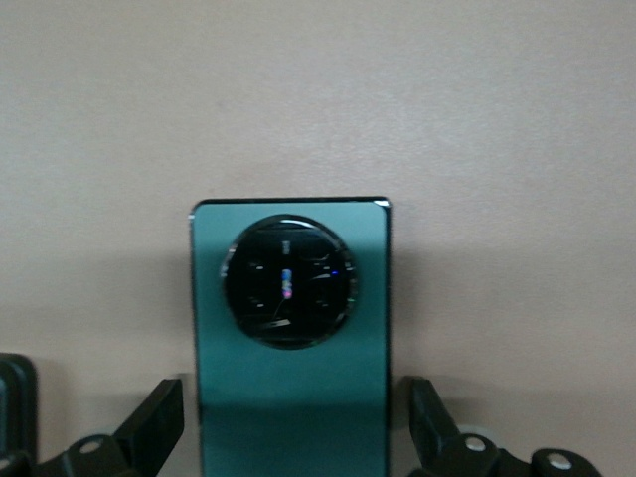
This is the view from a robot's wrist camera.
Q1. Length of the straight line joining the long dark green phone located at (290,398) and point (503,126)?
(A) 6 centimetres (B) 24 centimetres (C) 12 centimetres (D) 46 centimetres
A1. C

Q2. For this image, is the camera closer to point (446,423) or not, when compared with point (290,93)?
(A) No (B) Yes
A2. B

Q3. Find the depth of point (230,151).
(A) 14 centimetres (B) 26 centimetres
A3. A

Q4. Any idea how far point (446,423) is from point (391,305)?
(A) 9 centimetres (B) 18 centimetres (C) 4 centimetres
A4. C

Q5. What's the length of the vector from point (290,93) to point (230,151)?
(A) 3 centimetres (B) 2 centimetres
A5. A

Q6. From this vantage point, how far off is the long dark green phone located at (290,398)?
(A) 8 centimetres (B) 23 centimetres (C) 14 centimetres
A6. C

